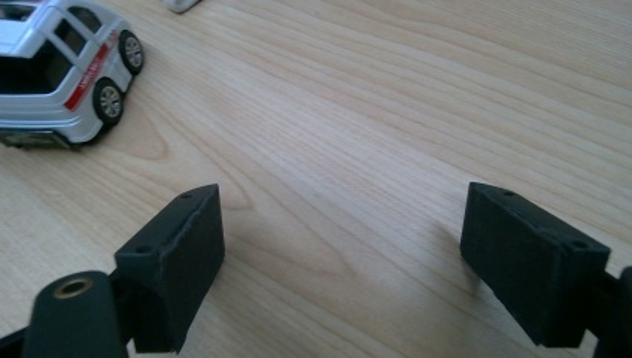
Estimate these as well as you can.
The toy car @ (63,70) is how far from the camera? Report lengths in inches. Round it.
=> 4 in
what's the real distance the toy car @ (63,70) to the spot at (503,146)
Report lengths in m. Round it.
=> 0.16 m
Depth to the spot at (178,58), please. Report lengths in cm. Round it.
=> 15 cm
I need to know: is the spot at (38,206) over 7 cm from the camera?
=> yes
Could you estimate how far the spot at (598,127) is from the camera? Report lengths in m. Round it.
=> 0.13 m
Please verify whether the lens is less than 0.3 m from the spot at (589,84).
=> yes
